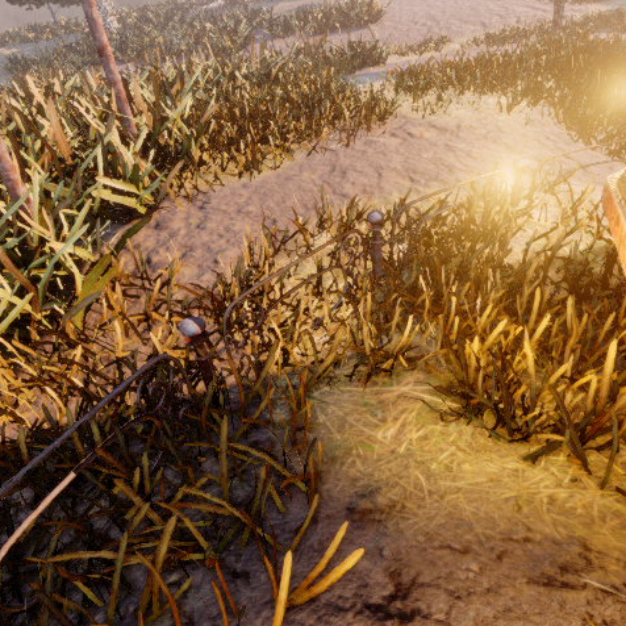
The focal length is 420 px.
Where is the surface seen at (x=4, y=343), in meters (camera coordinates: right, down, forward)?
(-2.50, 0.26, 3.40)

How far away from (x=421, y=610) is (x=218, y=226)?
14.2 feet

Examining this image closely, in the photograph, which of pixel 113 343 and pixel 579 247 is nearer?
pixel 113 343

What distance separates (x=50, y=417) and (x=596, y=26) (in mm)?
17138

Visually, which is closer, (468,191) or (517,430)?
(517,430)

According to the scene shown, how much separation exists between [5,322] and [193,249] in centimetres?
183

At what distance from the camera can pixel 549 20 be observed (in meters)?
15.8

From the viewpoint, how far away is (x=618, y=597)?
1.20m

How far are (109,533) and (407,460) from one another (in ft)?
5.15

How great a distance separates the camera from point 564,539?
4.75 feet

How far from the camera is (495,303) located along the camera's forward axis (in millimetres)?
3030

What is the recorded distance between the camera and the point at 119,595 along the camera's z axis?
170cm

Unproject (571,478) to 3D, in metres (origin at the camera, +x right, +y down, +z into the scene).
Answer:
(1.12, 0.71, 1.77)

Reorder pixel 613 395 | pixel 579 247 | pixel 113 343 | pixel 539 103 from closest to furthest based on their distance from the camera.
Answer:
1. pixel 613 395
2. pixel 113 343
3. pixel 579 247
4. pixel 539 103

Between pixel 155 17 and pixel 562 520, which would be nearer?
pixel 562 520

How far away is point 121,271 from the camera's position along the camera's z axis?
410 centimetres

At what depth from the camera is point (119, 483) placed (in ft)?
5.46

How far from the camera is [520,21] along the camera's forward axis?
16365 mm

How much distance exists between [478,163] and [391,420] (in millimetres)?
4221

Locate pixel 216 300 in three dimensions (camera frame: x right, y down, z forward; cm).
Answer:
(-84, -10, 368)

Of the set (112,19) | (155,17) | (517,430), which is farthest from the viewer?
(155,17)

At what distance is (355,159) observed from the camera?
18.8ft

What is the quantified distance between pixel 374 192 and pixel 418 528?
4.16 meters
